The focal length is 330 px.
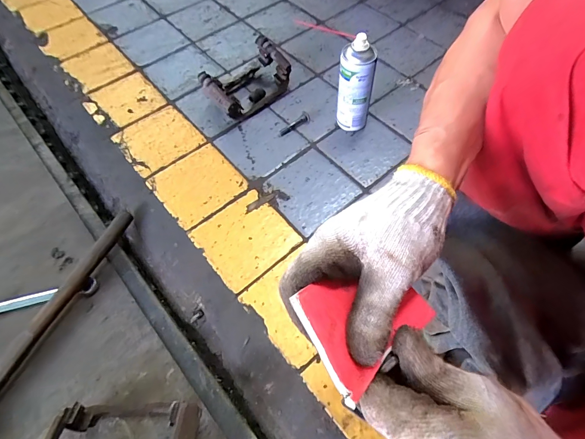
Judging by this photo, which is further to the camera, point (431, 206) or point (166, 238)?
point (166, 238)

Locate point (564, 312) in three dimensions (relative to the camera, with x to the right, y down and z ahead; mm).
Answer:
(312, 107, 359)

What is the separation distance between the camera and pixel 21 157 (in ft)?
2.46

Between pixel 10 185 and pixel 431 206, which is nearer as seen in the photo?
pixel 431 206

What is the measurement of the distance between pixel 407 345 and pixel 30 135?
0.91 meters

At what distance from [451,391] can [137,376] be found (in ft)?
1.57

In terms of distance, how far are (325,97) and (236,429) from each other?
66.2 centimetres

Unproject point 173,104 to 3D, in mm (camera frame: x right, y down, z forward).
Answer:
(-270, -263, 786)

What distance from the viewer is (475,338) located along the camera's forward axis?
0.33 m

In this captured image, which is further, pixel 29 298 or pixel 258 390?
pixel 29 298

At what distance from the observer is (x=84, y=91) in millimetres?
809

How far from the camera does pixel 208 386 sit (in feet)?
1.68

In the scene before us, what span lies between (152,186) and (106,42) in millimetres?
511

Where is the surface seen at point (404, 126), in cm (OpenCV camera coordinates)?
(24.2, -19.9, 70.1)

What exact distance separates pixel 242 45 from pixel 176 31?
7.61 inches

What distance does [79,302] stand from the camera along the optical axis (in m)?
0.58

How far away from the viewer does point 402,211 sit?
226 mm

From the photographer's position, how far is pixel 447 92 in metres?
0.30

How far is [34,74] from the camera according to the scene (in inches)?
34.91

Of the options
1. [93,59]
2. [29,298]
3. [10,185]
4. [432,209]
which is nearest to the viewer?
[432,209]

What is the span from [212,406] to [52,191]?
1.742ft

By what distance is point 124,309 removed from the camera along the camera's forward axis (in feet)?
1.88

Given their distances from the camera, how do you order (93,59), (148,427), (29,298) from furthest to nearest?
(93,59), (29,298), (148,427)
